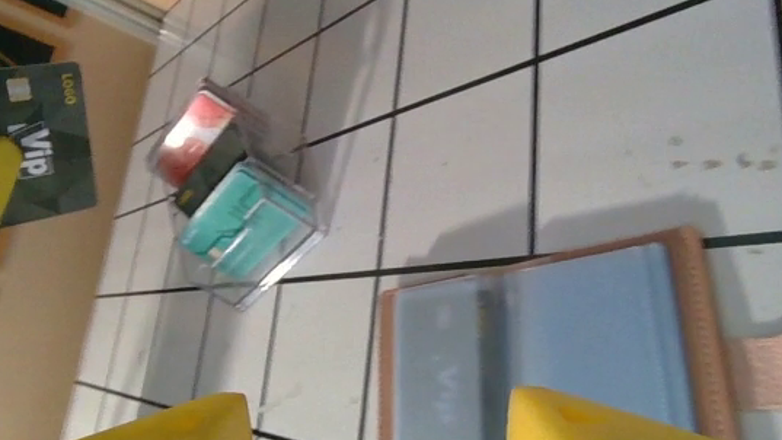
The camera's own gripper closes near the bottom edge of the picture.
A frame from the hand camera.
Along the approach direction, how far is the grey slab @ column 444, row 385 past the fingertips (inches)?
5.0
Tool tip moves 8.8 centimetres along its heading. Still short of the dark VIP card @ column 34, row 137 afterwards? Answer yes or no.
yes
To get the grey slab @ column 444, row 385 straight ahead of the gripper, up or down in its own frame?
down
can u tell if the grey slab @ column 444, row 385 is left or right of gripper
right
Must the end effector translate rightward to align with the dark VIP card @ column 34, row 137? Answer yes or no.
no
